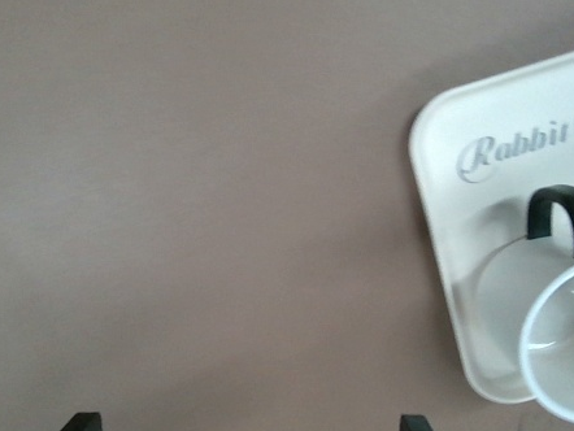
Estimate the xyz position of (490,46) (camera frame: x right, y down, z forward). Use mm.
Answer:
(128, -106, 325)

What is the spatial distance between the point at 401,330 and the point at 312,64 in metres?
0.190

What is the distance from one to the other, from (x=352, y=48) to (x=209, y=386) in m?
0.252

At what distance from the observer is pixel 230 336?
13.91 inches

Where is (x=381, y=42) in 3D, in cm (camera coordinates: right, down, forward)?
(5.9, -10.9, 32.6)

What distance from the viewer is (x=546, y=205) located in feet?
1.021

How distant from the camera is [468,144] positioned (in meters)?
0.330

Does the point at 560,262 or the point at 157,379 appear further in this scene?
the point at 157,379

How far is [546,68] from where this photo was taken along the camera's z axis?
32.2cm

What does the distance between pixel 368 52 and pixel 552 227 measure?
16.8 centimetres

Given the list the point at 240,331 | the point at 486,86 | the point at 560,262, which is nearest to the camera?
the point at 560,262

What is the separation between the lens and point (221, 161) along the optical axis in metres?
0.337

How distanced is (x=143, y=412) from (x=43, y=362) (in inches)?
3.21

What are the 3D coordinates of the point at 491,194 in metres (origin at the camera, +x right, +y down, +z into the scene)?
(0.135, -0.014, 0.334)

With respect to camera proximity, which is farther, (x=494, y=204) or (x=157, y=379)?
(x=157, y=379)

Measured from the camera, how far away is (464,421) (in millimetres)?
360

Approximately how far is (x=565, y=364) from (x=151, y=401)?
291mm

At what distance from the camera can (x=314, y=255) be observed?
345 millimetres

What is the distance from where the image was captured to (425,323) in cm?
35.0

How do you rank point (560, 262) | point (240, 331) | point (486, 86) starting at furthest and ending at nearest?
point (240, 331), point (486, 86), point (560, 262)

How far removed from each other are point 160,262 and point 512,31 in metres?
0.273

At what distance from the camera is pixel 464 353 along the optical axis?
1.126ft
